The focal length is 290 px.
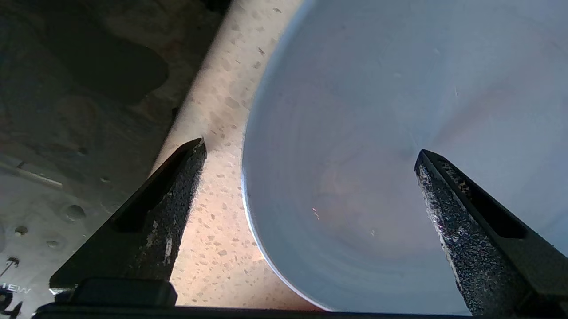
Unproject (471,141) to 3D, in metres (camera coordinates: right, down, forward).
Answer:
(0.090, -0.009, 0.137)

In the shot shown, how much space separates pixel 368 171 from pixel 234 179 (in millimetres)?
64

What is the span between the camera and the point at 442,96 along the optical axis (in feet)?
0.416

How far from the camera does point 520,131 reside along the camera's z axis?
0.137 m

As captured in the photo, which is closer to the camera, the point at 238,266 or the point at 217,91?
the point at 217,91

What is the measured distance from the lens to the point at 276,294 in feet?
0.557

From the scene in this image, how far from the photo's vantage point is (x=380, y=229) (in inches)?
5.92

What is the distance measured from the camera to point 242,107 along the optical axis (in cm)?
12.4

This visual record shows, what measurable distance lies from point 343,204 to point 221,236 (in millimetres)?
64

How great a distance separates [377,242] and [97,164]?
0.140 meters

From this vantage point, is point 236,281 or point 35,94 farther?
point 236,281

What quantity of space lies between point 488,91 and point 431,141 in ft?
0.107

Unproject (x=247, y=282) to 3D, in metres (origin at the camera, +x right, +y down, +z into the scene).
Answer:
(-0.022, 0.069, 0.163)

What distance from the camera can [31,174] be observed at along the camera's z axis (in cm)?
12.0

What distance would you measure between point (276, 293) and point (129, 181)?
0.341ft

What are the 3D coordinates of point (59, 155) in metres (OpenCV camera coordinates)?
(-0.094, -0.003, 0.118)

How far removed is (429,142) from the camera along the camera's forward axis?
0.442 ft

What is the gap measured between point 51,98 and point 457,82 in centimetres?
16.7

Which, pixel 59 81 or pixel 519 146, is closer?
pixel 59 81

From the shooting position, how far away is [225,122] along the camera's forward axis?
125 millimetres

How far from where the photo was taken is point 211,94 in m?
0.120
